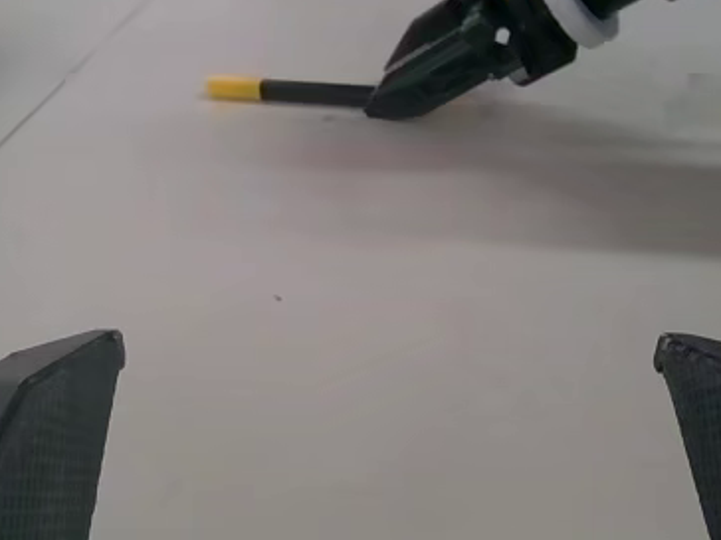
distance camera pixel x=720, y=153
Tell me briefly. Depth: 35.9 cm.
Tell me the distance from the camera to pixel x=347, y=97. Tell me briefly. 40.2 cm.
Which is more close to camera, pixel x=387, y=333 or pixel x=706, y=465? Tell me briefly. Pixel x=706, y=465, it seems.
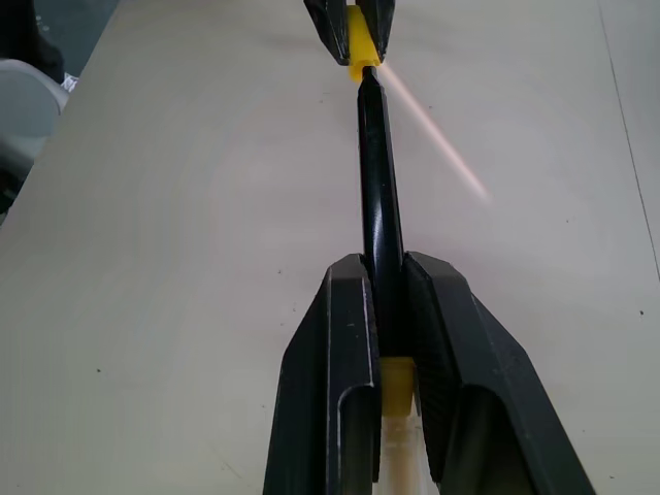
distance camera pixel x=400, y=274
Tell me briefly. Depth: 9.1 cm.
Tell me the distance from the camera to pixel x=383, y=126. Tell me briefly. 11.3 cm.
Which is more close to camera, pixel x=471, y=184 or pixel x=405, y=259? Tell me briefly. Pixel x=405, y=259, it seems.
